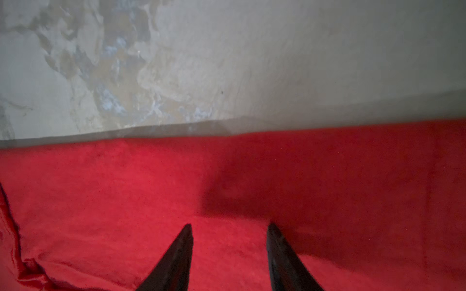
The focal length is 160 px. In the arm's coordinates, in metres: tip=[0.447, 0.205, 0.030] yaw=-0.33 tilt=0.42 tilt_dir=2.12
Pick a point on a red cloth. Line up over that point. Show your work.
Red cloth: pixel (361, 192)
Spot straight below the gripper: (233, 225)
Error right in the picture ~ 0.066 m
Error up in the picture ~ 0.030 m
Picture right, in the arm's axes = (cos(yaw), sin(yaw)) = (cos(-0.33), sin(-0.33)) = (0.946, -0.324)
Picture up, in the arm's axes = (-sin(yaw), cos(yaw)) = (0.324, 0.946)
Move = error right * picture right + error up * picture up = 0.066 * (0.946, -0.324) + 0.030 * (0.324, 0.946) = (0.072, 0.007) m
New position = tip + move = (0.447, 0.205) + (0.072, 0.007) = (0.519, 0.212) m
Length of the move = sqrt(0.072**2 + 0.007**2) = 0.072 m
Lined up before the move (within 0.02 m)? 0.072 >= 0.02, so no
